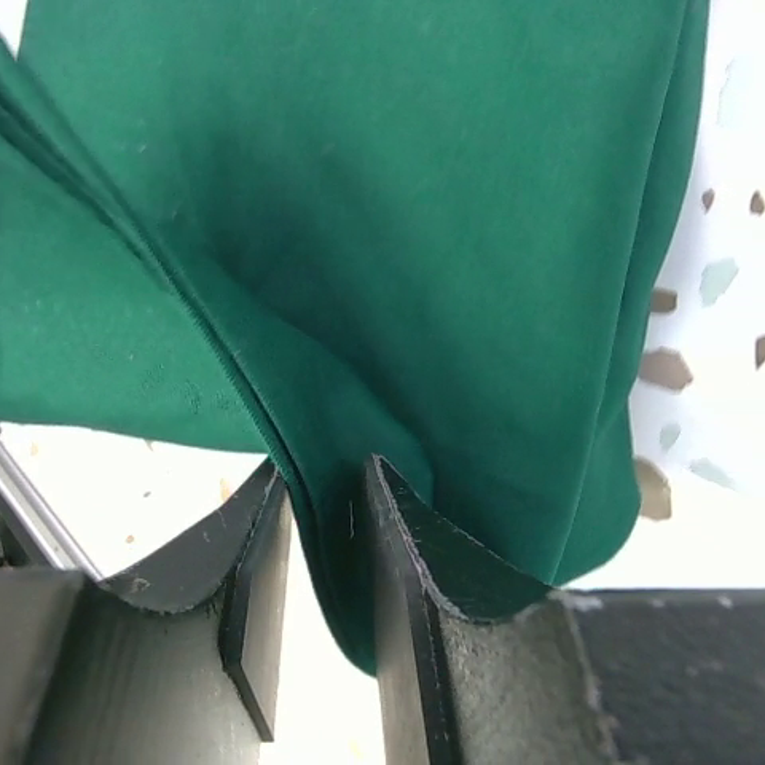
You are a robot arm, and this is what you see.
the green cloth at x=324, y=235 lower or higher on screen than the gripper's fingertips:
Higher.
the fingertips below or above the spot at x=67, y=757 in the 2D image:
Above.
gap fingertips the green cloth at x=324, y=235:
7.2 cm.
